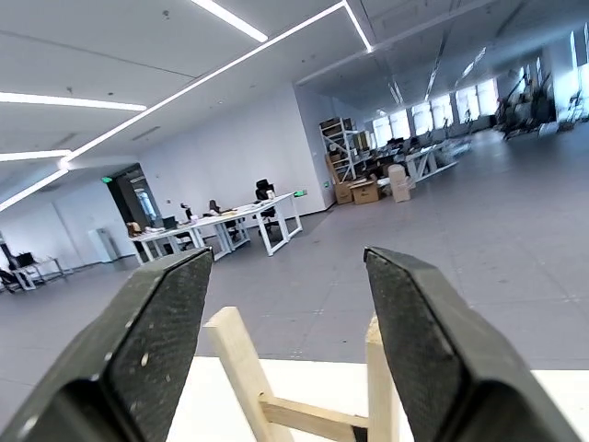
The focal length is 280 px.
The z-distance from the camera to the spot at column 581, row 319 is 118.2 cm.
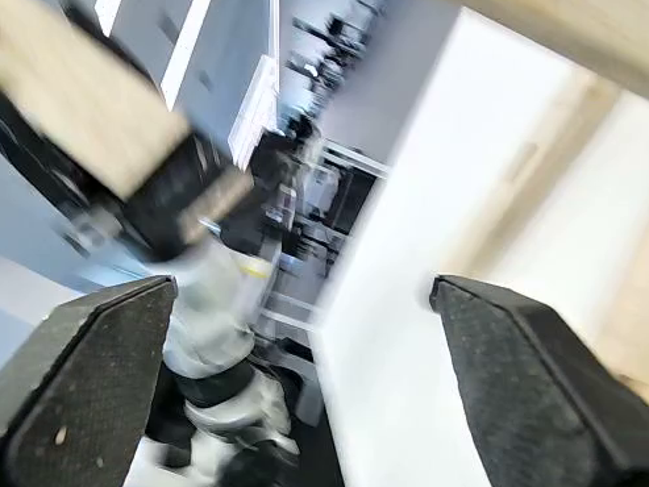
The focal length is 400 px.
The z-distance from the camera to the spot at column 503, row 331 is 7.1 cm.
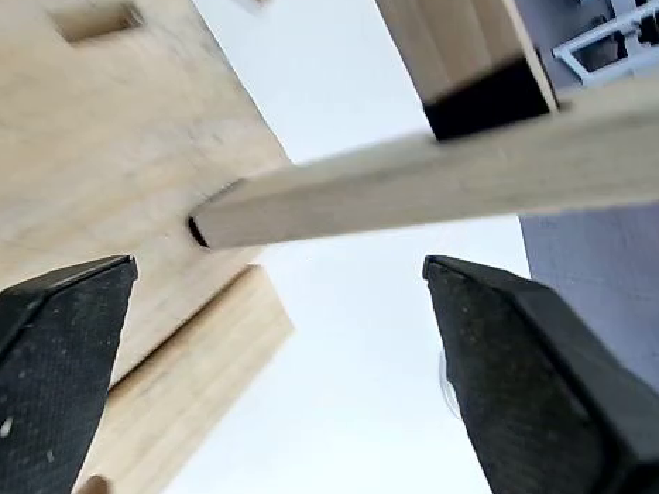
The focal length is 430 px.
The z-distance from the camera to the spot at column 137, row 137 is 14.7 cm.
